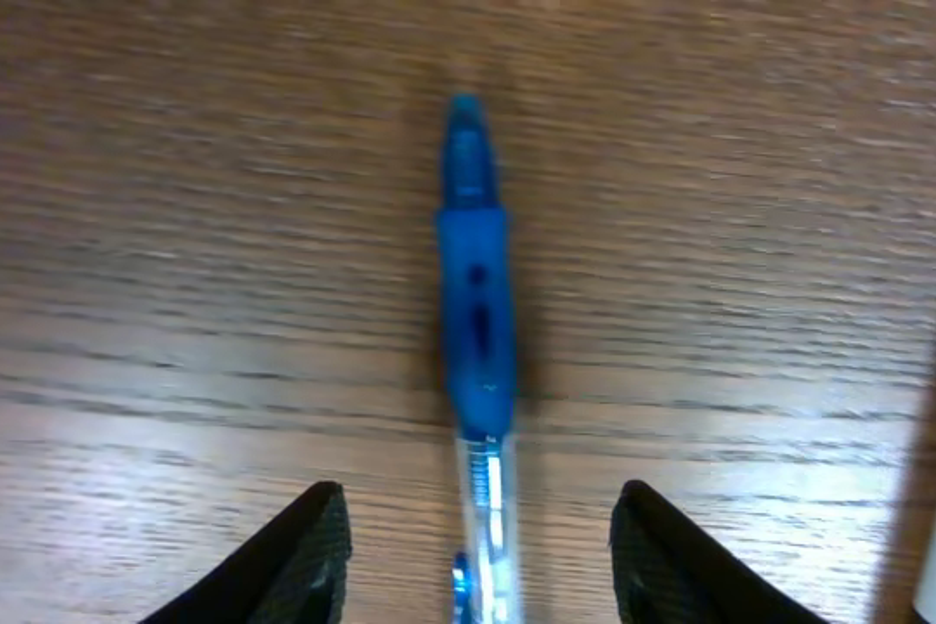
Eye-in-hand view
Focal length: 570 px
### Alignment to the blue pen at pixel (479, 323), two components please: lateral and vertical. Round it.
left: 0 inches, then up: 1 inch

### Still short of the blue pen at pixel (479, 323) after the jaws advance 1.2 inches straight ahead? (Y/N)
N

